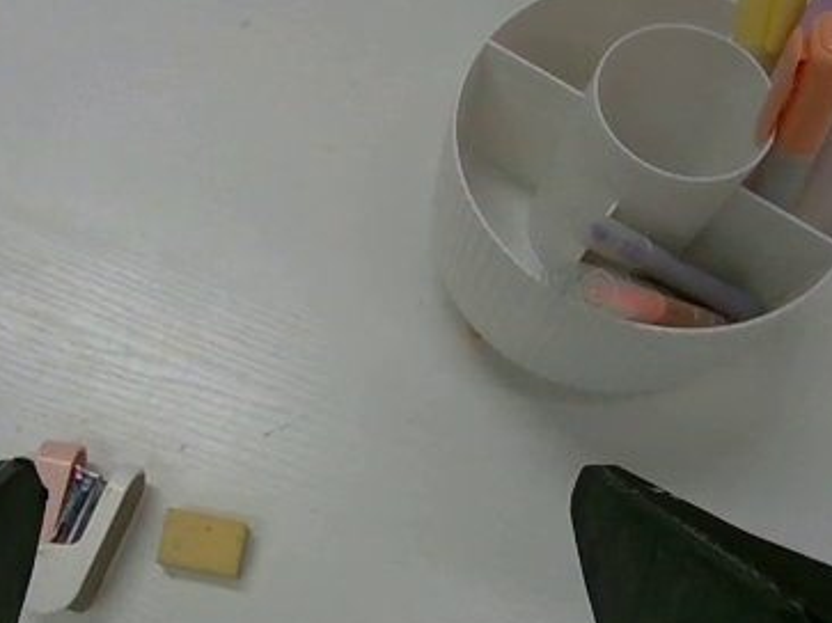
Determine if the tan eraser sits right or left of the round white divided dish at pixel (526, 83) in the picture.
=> Left.
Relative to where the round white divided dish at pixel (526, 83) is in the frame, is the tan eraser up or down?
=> Down.
